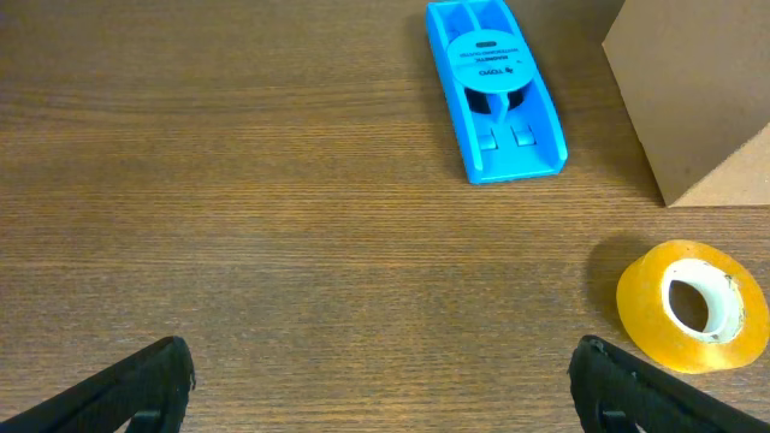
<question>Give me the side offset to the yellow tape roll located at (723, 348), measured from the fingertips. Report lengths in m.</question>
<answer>About 0.140 metres right, I think.</answer>
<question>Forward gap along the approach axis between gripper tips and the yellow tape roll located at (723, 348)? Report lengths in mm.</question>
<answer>49 millimetres ahead.</answer>
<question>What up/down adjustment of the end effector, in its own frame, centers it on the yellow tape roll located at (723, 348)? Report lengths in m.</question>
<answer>The gripper should go 0.046 metres down.</answer>
